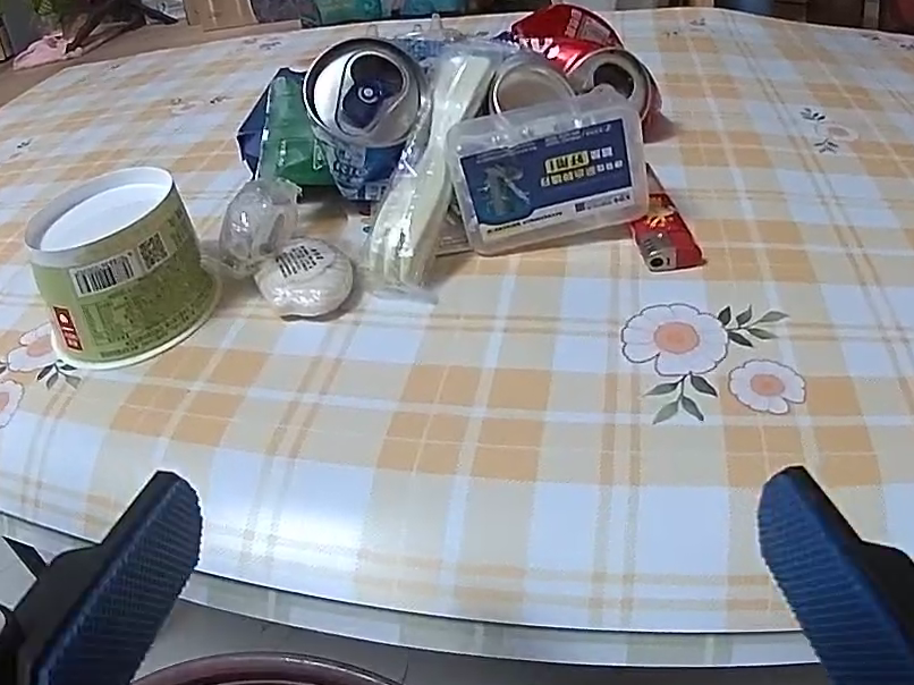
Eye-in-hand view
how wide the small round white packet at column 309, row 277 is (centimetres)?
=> Roughly 3.7 centimetres.
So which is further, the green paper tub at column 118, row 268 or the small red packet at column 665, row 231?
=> The small red packet sits farther back.
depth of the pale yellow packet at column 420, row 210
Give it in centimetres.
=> I'd say 28.0 centimetres.
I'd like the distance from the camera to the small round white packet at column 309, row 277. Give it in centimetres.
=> 27.0 centimetres from the camera.
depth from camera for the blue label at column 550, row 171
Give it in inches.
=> Roughly 10.8 inches.
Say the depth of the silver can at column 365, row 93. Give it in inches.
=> The silver can at column 365, row 93 sits about 11.4 inches away.
